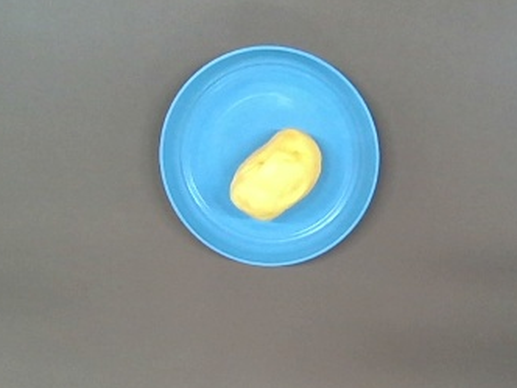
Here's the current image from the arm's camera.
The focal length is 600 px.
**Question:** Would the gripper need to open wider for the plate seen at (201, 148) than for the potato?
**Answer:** yes

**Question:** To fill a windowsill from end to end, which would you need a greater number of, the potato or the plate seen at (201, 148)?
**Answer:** the potato

